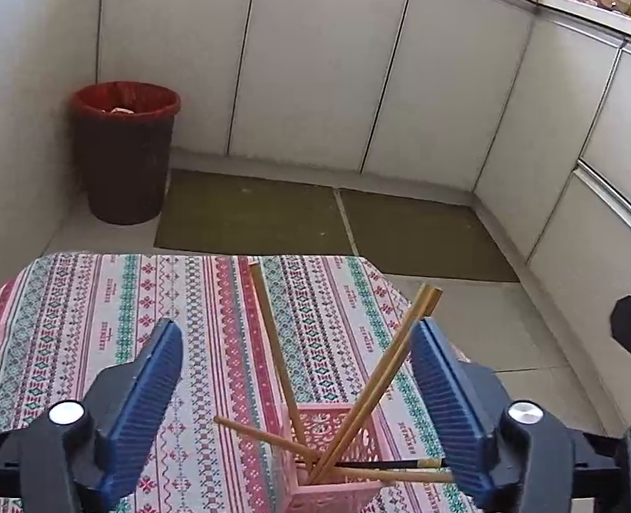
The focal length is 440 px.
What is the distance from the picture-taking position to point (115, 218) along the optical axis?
3.308 feet

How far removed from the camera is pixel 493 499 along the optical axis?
0.066 m

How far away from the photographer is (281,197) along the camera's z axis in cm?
126.7

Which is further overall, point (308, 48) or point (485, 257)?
point (485, 257)

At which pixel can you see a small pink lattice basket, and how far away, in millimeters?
[335,486], 279 millimeters

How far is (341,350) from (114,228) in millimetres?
729

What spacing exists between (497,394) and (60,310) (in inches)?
19.67

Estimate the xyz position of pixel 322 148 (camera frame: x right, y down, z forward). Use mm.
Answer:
(22, -315, 1255)

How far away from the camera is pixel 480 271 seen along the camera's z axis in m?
1.183

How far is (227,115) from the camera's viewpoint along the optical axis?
1151mm

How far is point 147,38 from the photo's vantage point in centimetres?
98.0

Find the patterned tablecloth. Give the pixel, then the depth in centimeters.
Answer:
(70, 322), 44.6 centimeters

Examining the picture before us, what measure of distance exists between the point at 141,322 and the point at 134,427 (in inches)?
16.85

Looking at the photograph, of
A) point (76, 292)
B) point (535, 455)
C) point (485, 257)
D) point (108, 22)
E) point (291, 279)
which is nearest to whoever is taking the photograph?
point (535, 455)

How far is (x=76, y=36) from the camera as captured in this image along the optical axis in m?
0.815

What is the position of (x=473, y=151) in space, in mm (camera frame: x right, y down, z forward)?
(504, -325, 1309)

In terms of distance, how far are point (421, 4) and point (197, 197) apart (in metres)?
0.807

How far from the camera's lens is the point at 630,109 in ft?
2.411

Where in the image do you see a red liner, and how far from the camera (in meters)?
[139, 98], 1.008 meters

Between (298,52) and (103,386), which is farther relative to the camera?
(298,52)
